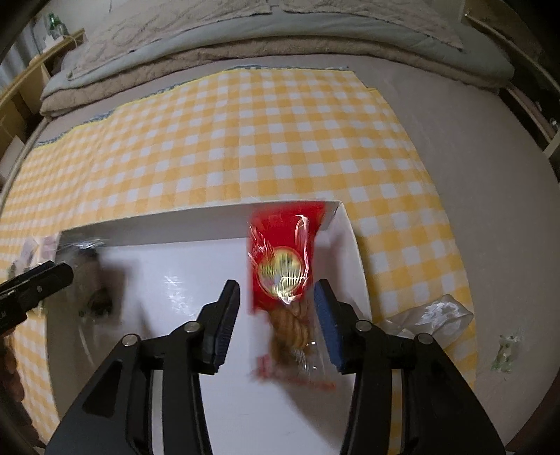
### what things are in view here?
there's a packet in a white box, a checked cloth, a clear crinkled plastic bag, some folded bedding and black gripper fingers.

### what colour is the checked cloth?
it's yellow and white.

### What's the distance from my viewpoint to point (98, 159)?
Approximately 10.9 inches

### depth of point (342, 64)
Approximately 15.9 inches

### Which is more close to camera, the red packet @ (283, 276) or point (380, 120)?
The red packet @ (283, 276)

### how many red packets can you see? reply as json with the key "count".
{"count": 1}

